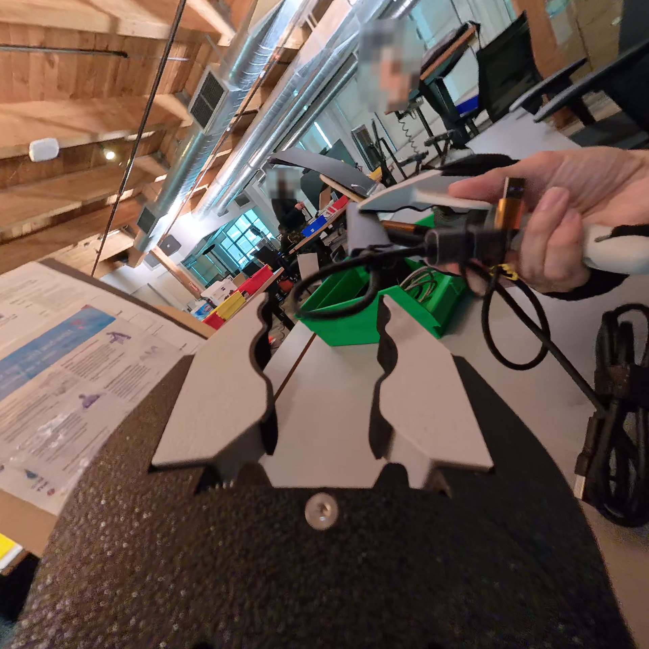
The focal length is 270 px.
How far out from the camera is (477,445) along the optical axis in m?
0.065

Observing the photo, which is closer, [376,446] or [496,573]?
[496,573]

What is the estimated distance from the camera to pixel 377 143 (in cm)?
226.6

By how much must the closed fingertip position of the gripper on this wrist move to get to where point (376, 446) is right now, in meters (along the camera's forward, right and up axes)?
(-0.076, 0.015, -0.049)

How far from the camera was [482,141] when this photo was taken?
4.073 feet

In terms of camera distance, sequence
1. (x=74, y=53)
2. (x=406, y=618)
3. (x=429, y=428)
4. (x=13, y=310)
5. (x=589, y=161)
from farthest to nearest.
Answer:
(x=74, y=53)
(x=13, y=310)
(x=589, y=161)
(x=429, y=428)
(x=406, y=618)

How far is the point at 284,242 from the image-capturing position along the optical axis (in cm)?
405.6

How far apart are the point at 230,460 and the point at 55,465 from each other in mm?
416

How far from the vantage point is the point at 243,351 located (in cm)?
9.4

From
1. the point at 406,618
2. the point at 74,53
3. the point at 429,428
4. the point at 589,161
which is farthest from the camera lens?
the point at 74,53

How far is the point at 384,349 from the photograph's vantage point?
0.102m

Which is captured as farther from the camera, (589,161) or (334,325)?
(334,325)

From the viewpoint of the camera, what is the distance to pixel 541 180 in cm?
17.4

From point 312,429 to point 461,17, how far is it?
7214mm

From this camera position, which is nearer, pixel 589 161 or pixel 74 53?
pixel 589 161

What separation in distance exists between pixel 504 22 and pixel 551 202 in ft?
22.570

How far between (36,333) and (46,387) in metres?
0.101

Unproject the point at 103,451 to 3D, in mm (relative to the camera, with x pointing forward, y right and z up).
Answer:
(64, -52, -30)

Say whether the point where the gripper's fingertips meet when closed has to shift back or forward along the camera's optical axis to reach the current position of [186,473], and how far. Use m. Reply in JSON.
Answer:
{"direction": "back", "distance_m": 0.093}

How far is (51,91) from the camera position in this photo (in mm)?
2735

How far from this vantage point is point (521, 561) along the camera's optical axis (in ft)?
0.145

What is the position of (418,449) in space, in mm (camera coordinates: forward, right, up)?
(64, 22, -30)

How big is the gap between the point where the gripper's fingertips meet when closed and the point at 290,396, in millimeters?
407

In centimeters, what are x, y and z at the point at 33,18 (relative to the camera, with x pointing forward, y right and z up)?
(183.9, -196.5, 207.0)

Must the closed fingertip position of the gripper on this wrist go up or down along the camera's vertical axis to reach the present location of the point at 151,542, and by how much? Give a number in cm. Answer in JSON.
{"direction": "down", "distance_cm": 5.1}

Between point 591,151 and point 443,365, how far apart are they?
0.191 metres

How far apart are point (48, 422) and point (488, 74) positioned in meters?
3.040
